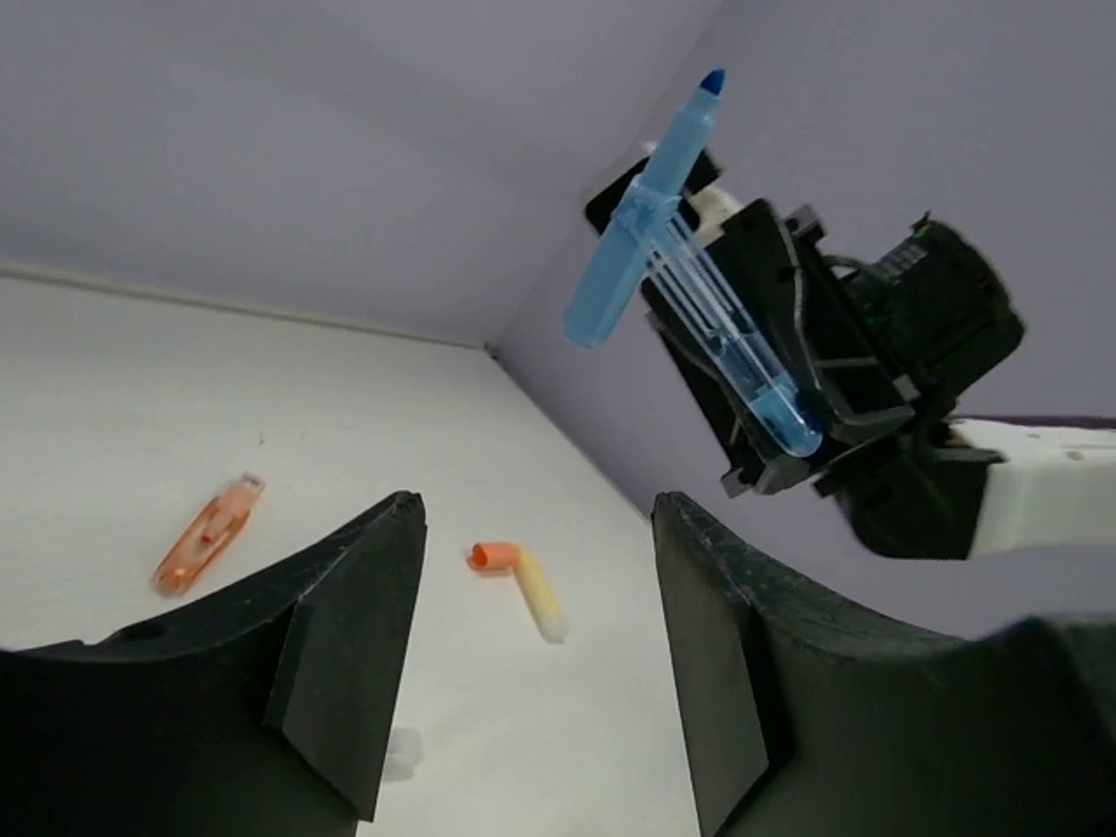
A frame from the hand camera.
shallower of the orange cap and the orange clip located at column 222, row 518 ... orange clip
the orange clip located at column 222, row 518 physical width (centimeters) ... 2.8
